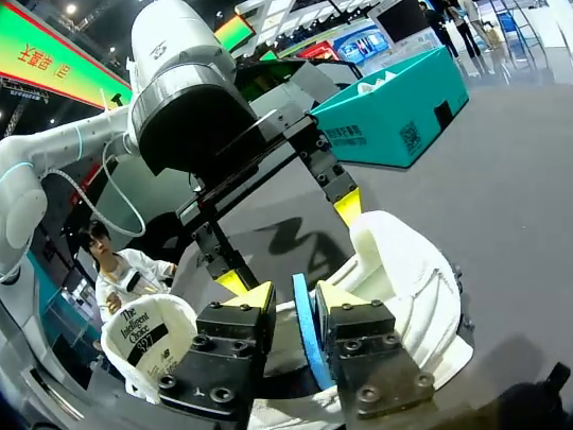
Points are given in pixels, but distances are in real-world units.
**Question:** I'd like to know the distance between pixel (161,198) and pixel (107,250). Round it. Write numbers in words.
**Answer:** one hundred thirty-eight centimetres

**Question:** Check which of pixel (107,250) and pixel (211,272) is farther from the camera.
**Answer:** pixel (107,250)

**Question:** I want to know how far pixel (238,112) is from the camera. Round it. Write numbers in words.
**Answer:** thirteen centimetres

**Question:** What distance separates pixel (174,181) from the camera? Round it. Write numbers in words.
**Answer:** two hundred twenty-eight centimetres

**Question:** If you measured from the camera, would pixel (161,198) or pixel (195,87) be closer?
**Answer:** pixel (195,87)

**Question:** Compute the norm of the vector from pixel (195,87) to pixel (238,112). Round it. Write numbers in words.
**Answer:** four centimetres

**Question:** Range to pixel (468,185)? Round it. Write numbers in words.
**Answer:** twenty-one centimetres

